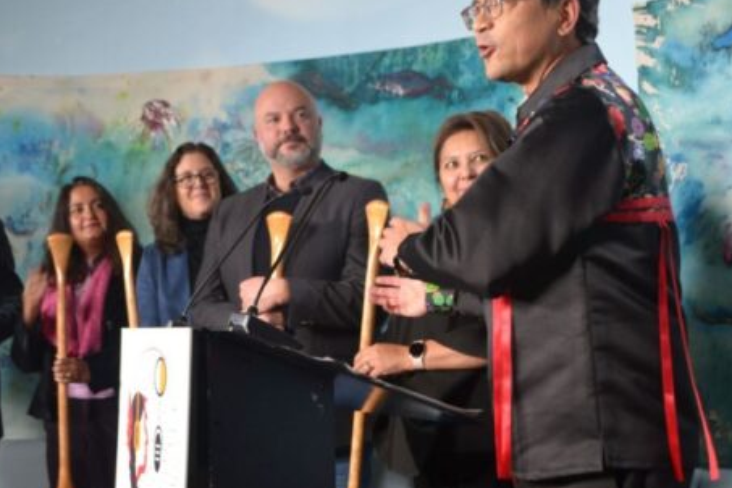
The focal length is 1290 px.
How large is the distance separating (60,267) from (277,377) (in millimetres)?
2378

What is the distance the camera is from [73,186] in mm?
4387

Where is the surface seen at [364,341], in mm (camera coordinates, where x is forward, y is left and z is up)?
(3189, 4, -241)

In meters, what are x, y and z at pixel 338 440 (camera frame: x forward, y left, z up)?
(3.73, 0.08, -0.57)

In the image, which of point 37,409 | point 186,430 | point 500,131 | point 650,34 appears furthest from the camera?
point 37,409

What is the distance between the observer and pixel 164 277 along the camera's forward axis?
4093 mm

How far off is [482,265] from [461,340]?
850mm

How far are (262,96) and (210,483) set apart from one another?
200 centimetres

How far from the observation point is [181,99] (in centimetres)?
486

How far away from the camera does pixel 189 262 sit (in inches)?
163

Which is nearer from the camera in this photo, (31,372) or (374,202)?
(374,202)

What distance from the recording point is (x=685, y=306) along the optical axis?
3534 mm

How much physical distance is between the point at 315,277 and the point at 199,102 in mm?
1660

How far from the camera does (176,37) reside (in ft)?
16.2

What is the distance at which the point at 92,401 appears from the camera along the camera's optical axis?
407 centimetres

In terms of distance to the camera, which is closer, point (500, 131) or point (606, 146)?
point (606, 146)

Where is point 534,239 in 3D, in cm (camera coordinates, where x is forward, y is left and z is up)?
(179, -23, 1)

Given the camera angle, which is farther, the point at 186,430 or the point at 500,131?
the point at 500,131

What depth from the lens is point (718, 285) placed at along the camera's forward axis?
137 inches

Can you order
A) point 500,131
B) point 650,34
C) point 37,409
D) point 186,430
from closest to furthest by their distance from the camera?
point 186,430, point 500,131, point 650,34, point 37,409

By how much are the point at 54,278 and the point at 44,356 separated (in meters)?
0.27

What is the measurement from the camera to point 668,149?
3.61 meters

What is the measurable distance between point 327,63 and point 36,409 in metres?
1.59
